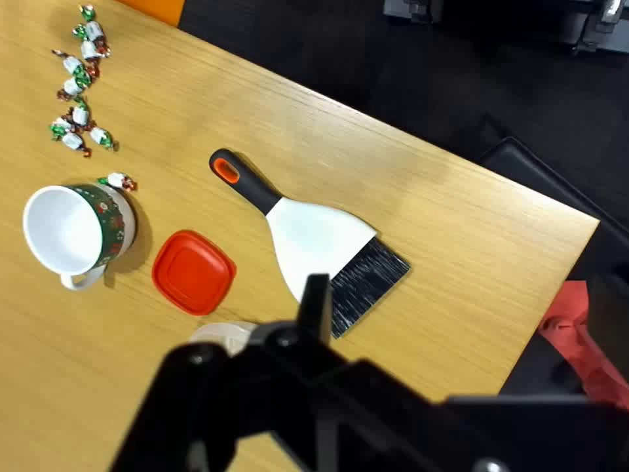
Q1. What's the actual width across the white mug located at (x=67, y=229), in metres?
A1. roughly 0.138 m

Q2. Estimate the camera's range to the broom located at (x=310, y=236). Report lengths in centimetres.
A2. 64.9 cm from the camera.

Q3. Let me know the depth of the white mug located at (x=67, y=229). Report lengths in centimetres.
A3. The depth is 69.1 cm.

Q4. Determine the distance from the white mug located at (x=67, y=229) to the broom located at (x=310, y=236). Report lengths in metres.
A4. About 0.357 m.

